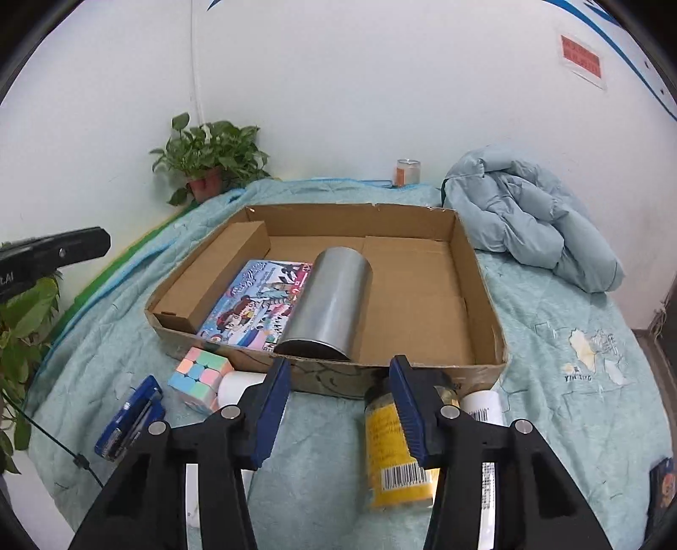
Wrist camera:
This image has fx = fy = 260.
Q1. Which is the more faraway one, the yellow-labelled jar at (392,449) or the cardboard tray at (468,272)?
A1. cardboard tray

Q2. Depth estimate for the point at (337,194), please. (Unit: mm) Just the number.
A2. 766

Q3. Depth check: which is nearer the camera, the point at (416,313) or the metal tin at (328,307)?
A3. metal tin at (328,307)

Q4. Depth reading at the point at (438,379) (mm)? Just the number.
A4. 201

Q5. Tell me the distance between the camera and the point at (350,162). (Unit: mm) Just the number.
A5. 871

